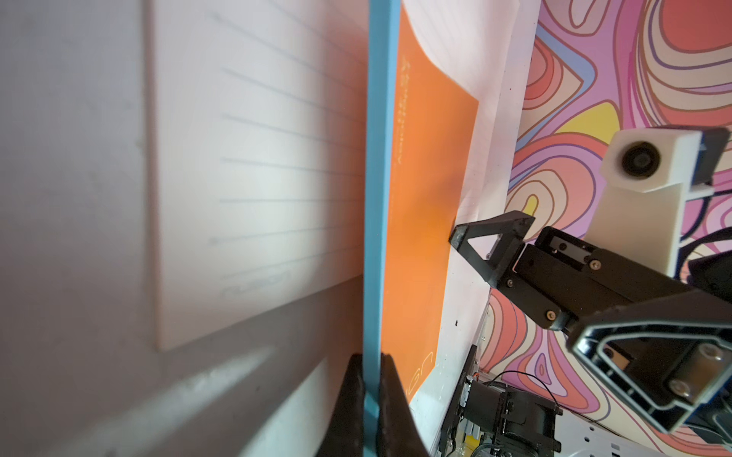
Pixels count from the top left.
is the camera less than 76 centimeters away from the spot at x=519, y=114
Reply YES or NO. YES
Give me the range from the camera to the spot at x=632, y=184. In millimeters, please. About 170 millimeters from the camera.
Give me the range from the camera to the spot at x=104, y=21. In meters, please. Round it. Close to 0.04 meters.
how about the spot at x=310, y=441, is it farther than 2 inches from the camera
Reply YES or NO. YES
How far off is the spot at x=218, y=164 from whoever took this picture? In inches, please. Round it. Depth: 2 inches.
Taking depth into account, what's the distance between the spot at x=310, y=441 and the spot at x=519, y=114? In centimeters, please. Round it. Approximately 56 centimeters.
